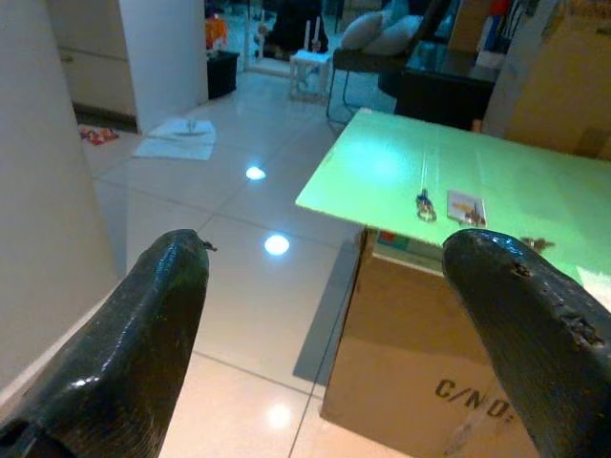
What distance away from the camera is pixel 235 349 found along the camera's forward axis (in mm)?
956

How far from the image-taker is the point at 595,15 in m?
0.681

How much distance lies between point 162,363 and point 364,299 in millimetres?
550

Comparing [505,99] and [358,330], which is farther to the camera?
[505,99]

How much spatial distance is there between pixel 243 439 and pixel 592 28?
40.87 inches

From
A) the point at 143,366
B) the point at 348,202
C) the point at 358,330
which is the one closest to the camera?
the point at 143,366

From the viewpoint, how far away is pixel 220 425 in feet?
2.667

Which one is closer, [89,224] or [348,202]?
[348,202]

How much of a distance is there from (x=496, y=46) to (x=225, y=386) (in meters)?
1.329

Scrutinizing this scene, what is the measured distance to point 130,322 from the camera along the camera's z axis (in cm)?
6.3

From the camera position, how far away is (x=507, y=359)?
7.9 centimetres

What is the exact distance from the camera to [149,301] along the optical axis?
0.068 m

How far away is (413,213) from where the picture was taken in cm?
49.3

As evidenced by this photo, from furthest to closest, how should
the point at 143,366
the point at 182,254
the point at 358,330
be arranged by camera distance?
the point at 358,330
the point at 182,254
the point at 143,366

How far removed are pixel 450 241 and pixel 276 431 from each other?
0.842 metres

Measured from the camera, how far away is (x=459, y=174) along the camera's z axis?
621mm

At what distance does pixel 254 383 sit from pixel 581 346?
91.9cm

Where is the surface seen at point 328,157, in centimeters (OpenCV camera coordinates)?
(2.9, -10.9, 60.1)

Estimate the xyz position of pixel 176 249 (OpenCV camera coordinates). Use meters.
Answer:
(-0.029, 0.005, 0.083)

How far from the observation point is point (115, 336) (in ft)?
0.198

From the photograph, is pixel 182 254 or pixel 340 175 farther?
pixel 340 175

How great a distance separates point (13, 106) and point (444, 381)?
2.761 ft

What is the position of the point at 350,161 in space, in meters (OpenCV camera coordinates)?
(0.064, -0.103, 0.598)
